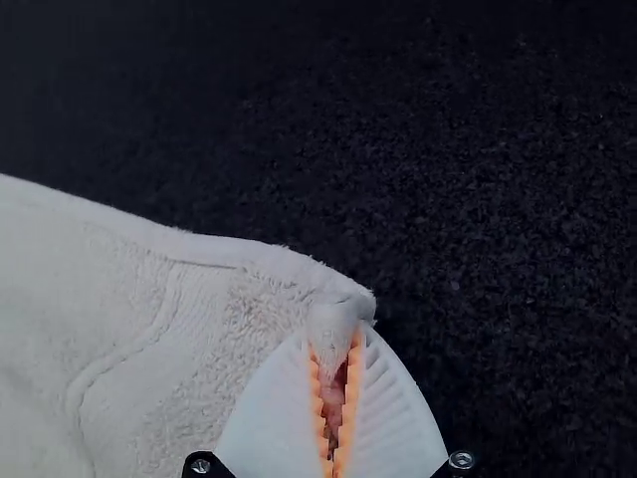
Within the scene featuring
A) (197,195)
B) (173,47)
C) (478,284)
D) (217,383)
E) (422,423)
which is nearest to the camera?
(422,423)

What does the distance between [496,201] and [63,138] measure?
0.642ft

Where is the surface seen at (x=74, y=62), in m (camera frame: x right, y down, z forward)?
(-0.145, -0.108, 0.268)

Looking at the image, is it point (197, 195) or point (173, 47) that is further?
point (173, 47)

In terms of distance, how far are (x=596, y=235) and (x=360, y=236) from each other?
2.42 inches

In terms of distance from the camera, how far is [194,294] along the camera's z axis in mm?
113

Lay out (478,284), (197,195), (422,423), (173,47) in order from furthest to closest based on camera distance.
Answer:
1. (173,47)
2. (197,195)
3. (478,284)
4. (422,423)

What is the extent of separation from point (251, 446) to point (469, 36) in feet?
0.470

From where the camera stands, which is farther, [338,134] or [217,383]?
[338,134]

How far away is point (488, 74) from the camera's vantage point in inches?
5.99

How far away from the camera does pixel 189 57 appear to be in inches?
8.47

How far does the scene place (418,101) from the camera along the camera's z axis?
0.157 meters

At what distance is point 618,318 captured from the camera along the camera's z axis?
0.108 metres

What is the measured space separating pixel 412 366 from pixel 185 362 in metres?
0.050

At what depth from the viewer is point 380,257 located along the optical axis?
5.41 inches

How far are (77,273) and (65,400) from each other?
3.5 centimetres

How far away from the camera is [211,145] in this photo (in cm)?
18.1

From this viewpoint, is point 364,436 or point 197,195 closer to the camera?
point 364,436

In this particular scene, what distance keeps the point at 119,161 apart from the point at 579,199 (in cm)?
16.2

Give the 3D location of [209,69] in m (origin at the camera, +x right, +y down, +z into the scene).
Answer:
(-0.046, -0.071, 0.204)

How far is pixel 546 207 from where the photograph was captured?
0.127 metres

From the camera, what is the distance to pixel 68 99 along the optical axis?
0.246 metres

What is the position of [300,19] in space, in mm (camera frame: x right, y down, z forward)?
(-10, -90, 199)
